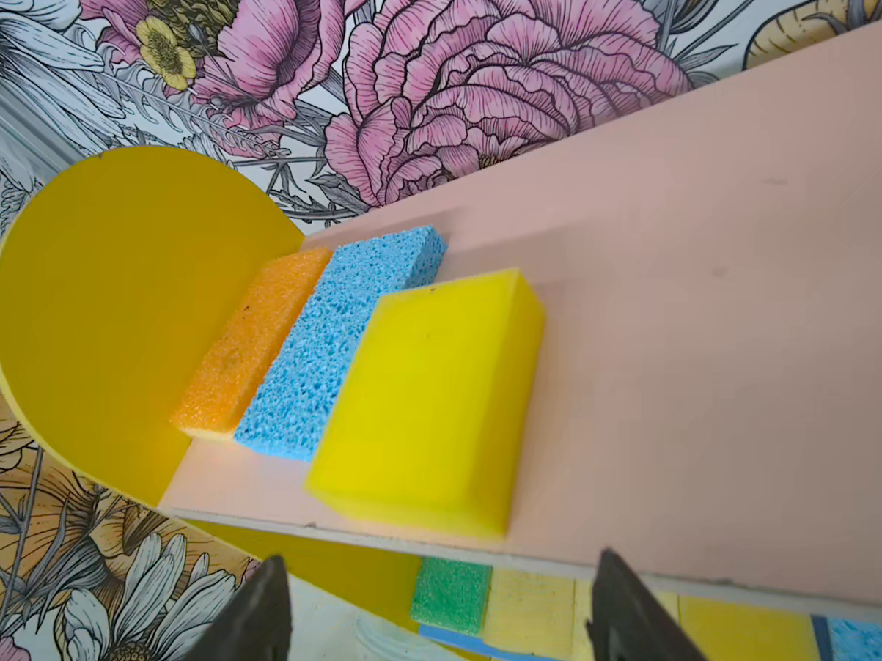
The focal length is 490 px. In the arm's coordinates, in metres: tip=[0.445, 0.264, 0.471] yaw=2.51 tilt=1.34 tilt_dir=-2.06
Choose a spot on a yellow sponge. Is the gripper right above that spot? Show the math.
Yellow sponge: pixel (421, 445)
Spot straight below the gripper: (546, 655)
Error right in the picture ≈ -0.023 m
Error up in the picture ≈ 0.050 m
Picture right, in the arm's axes = (cos(yaw), sin(yaw)) = (cos(2.51), sin(2.51)) = (-0.807, 0.590)
Picture up, in the arm's axes = (-sin(yaw), cos(yaw)) = (-0.590, -0.807)
Move = error right × picture right + error up × picture up = -0.023 × (-0.807, 0.590) + 0.050 × (-0.590, -0.807) = (-0.011, -0.054) m
Goal = tip + move = (0.445, 0.264) + (-0.011, -0.054) = (0.434, 0.210) m
Length of the move = √((-0.011)² + (-0.054)²) = 0.055 m
Lined up (within 0.02 m)? 0.055 ≥ 0.02, so no
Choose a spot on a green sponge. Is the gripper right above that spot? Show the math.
Green sponge: pixel (450, 591)
Spot straight below the gripper: (546, 655)
Error right in the picture ≈ -0.166 m
Error up in the picture ≈ 0.112 m
Picture right, in the arm's axes = (cos(yaw), sin(yaw)) = (cos(2.51), sin(2.51)) = (-0.807, 0.590)
Picture up, in the arm's axes = (-sin(yaw), cos(yaw)) = (-0.590, -0.807)
Move = error right × picture right + error up × picture up = -0.166 × (-0.807, 0.590) + 0.112 × (-0.590, -0.807) = (0.068, -0.188) m
Goal = tip + move = (0.445, 0.264) + (0.068, -0.188) = (0.513, 0.076) m
Length of the move = √(0.068² + (-0.188)²) = 0.200 m
Lined up (within 0.02 m)? 0.200 ≥ 0.02, so no
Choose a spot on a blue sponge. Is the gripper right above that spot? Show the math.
Blue sponge: pixel (372, 267)
Spot straight below the gripper: (546, 655)
Error right in the picture ≈ -0.061 m
Error up in the picture ≈ 0.167 m
Picture right, in the arm's axes = (cos(yaw), sin(yaw)) = (cos(2.51), sin(2.51)) = (-0.807, 0.590)
Picture up, in the arm's axes = (-sin(yaw), cos(yaw)) = (-0.590, -0.807)
Move = error right × picture right + error up × picture up = -0.061 × (-0.807, 0.590) + 0.167 × (-0.590, -0.807) = (-0.049, -0.171) m
Goal = tip + move = (0.445, 0.264) + (-0.049, -0.171) = (0.396, 0.093) m
Length of the move = √((-0.049)² + (-0.171)²) = 0.178 m
Lined up (within 0.02 m)? 0.178 ≥ 0.02, so no
